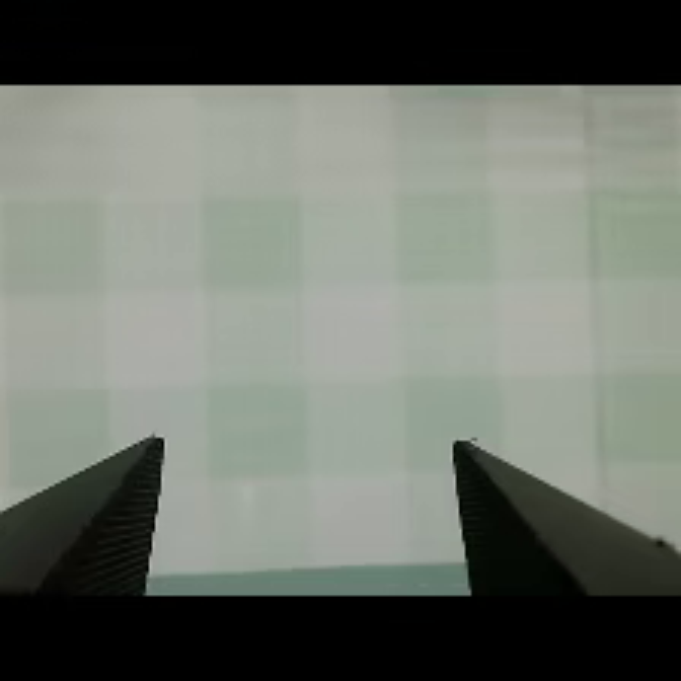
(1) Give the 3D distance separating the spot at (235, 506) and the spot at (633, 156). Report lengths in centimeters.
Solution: Close to 22 cm.
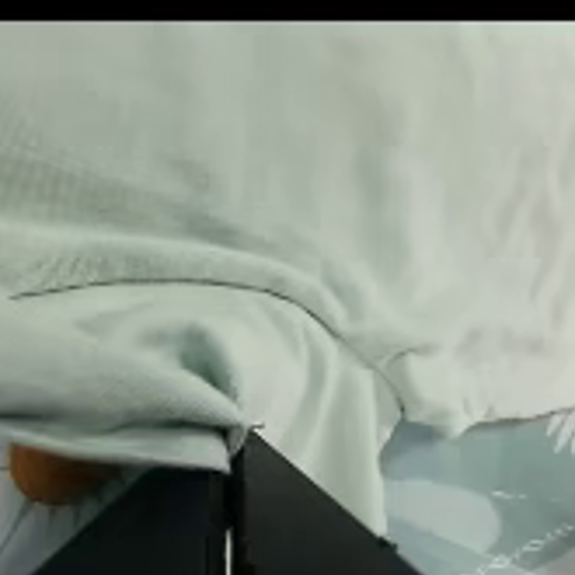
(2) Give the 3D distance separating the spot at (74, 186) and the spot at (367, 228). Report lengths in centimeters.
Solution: Close to 10 cm.
